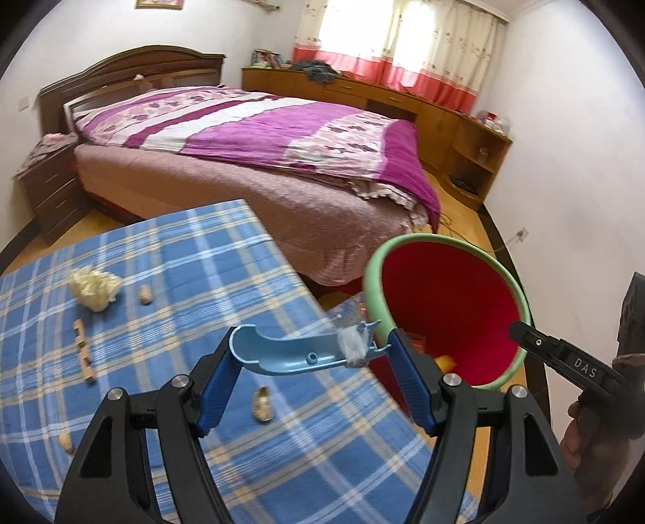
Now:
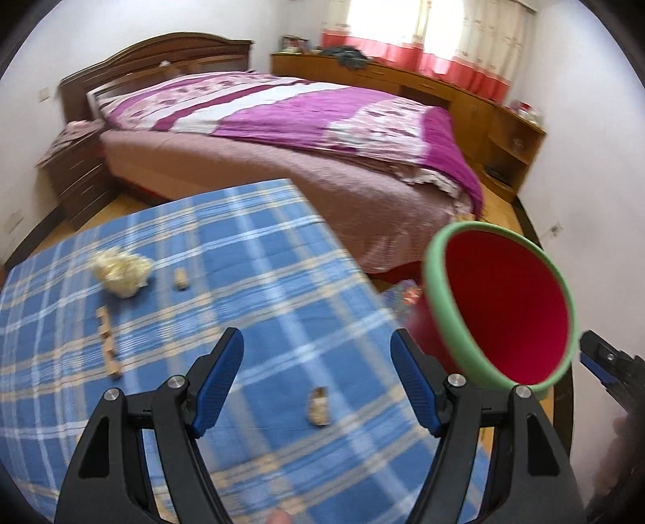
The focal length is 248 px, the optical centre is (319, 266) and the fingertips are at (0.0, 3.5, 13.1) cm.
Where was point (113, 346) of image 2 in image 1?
[87, 354]
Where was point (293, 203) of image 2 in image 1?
[246, 223]
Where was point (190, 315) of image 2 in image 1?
[153, 326]
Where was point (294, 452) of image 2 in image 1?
[243, 444]
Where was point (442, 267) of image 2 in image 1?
[380, 278]
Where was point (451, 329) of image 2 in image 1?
[387, 335]
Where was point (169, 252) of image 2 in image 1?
[135, 270]
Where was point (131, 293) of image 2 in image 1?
[102, 307]
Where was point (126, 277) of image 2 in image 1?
[98, 292]
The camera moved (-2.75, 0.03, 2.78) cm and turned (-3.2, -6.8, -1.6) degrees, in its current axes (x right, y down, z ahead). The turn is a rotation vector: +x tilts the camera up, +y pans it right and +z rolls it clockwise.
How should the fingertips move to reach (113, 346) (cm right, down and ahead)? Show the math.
Same point in image 1: (87, 354)
Lens distortion: too large to triangulate
Estimated depth ≈ 15.7 cm
Right of the camera ≈ -18.7 cm
Down from the camera ≈ 7.2 cm
From the fingertips = (right, down, depth) − fingertips = (-18.7, 7.2, 15.7) − (0.0, 3.5, 13.1) = (-18.7, 3.7, 2.6) cm
Between the fingers? no
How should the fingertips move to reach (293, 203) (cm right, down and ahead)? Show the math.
Same point in image 1: (246, 223)
Lens distortion: too large to triangulate
Estimated depth ≈ 33.0 cm
Right of the camera ≈ -3.6 cm
Down from the camera ≈ -8.7 cm
From the fingertips = (right, down, depth) − fingertips = (-3.6, -8.7, 33.0) − (0.0, 3.5, 13.1) = (-3.6, -12.2, 19.9) cm
Between the fingers? no
